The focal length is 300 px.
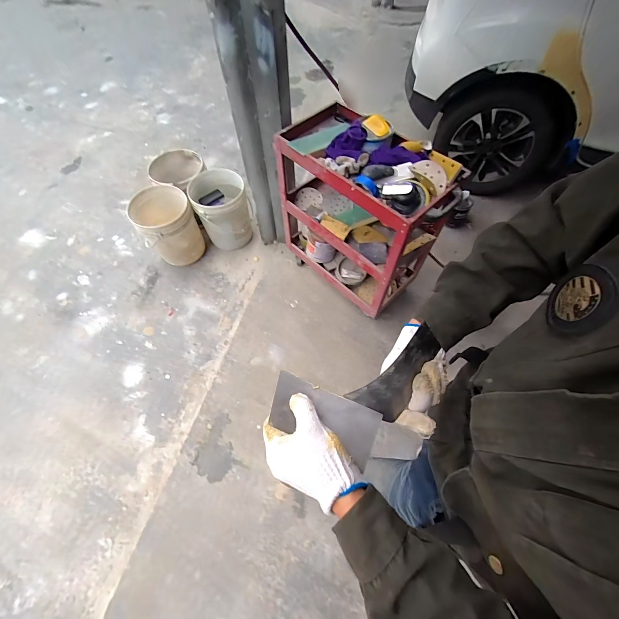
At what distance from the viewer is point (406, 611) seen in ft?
0.823

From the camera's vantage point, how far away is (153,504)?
122.0 centimetres

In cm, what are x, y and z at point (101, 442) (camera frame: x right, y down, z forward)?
(-91.6, 58.7, 131.7)

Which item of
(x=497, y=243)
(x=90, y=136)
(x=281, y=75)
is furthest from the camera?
(x=90, y=136)

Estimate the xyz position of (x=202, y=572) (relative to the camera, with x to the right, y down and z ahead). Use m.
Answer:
(-0.400, 0.982, 1.116)

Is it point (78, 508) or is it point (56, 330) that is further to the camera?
point (56, 330)

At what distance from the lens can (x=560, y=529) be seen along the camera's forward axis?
223mm

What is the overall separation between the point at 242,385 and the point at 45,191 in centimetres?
181.9

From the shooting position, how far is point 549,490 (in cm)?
24.4

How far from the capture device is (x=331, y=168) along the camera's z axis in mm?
1056

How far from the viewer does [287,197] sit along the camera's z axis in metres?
1.371

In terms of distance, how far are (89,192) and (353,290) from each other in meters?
1.881

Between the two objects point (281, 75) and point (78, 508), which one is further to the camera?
point (78, 508)

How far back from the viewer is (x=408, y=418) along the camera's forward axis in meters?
0.378

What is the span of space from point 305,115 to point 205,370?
201.4cm

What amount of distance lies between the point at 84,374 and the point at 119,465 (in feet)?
1.556

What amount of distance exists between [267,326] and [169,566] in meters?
1.028

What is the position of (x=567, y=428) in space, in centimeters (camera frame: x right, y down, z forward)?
(19.9, 9.2, 23.1)

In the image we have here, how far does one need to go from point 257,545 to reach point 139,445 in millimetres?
652

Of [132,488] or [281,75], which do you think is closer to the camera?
[281,75]

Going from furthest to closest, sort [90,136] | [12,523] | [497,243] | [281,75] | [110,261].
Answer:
[90,136], [110,261], [12,523], [281,75], [497,243]

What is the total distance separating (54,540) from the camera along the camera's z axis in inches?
46.30

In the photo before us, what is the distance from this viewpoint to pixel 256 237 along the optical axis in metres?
1.844
